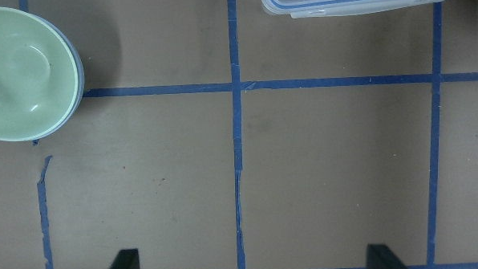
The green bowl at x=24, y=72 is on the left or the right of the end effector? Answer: left
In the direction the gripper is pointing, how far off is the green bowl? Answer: about 284mm
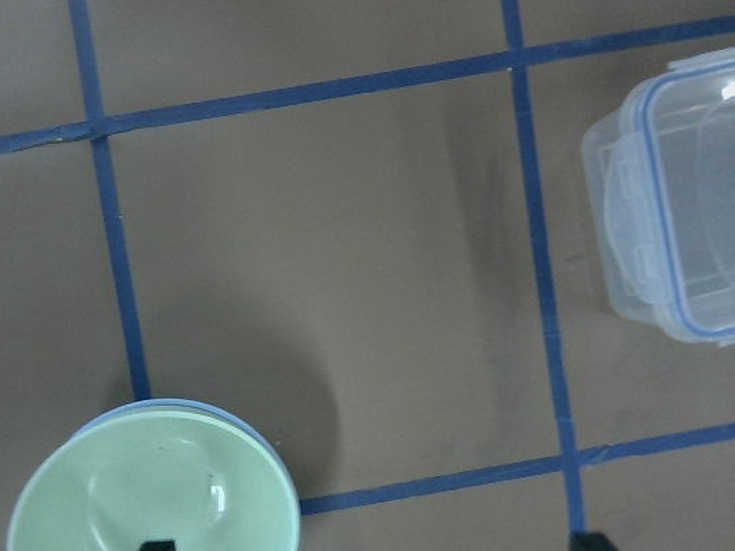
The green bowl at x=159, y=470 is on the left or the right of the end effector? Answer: left
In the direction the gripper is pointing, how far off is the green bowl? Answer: about 200mm
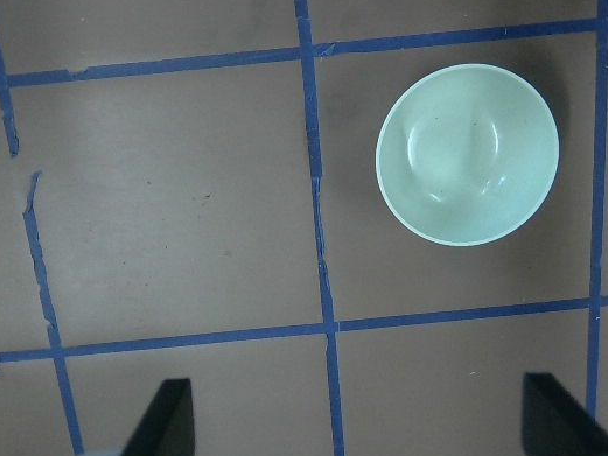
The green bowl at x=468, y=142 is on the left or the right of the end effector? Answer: right
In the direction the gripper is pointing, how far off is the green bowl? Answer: about 300mm
